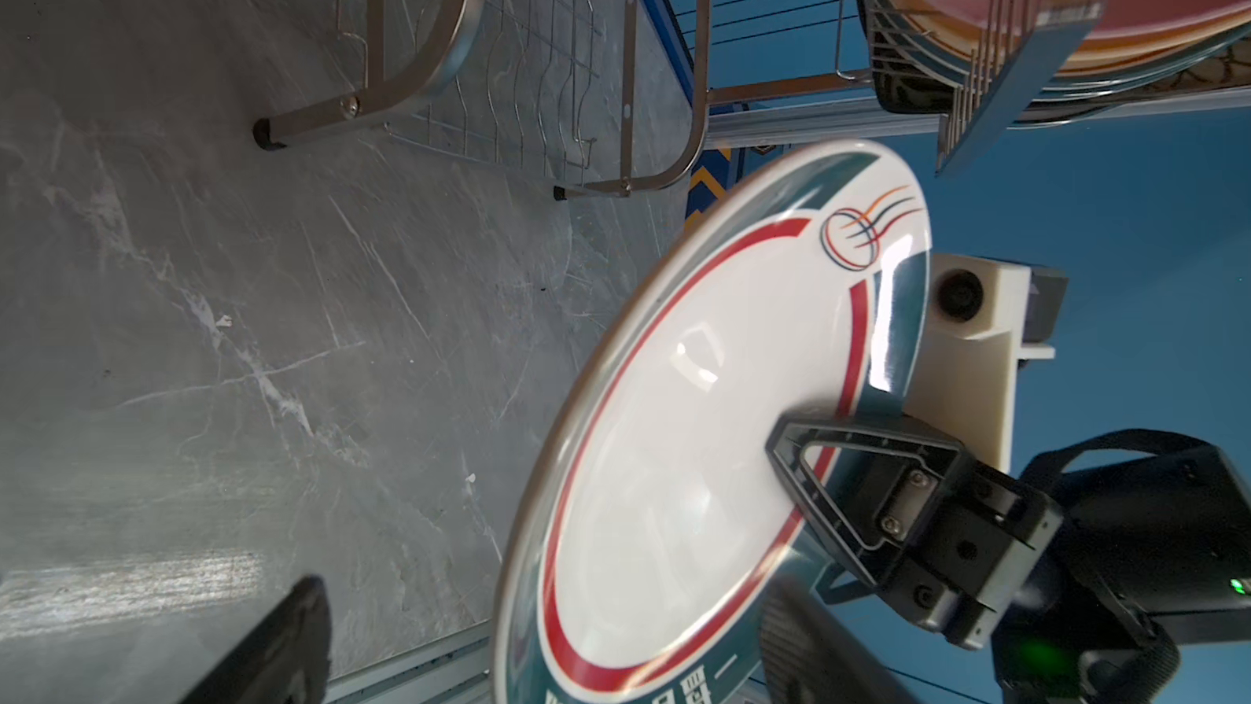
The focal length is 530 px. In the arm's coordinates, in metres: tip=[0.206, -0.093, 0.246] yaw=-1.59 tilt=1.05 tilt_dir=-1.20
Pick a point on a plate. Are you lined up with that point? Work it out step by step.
Plate: pixel (775, 319)
Where the gripper would land if lowered vertically: (48, 395)
Offset right in the picture ≈ 0.109 m
Offset up in the picture ≈ 0.037 m
Picture right, in the arm's axes = (cos(yaw), sin(yaw)) = (cos(-1.59), sin(-1.59)) = (-0.019, -1.000)
Picture up, in the arm's axes = (-sin(yaw), cos(yaw)) = (1.000, -0.019)
Move = offset right × picture right + offset up × picture up = 0.109 × (-0.019, -1.000) + 0.037 × (1.000, -0.019) = (0.035, -0.110) m
Goal = tip + move = (0.206, -0.093) + (0.035, -0.110) = (0.241, -0.203) m
Length of the move = √(0.035² + (-0.110)²) = 0.115 m
Lined up (within 0.02 m)? 0.115 ≥ 0.02, so no
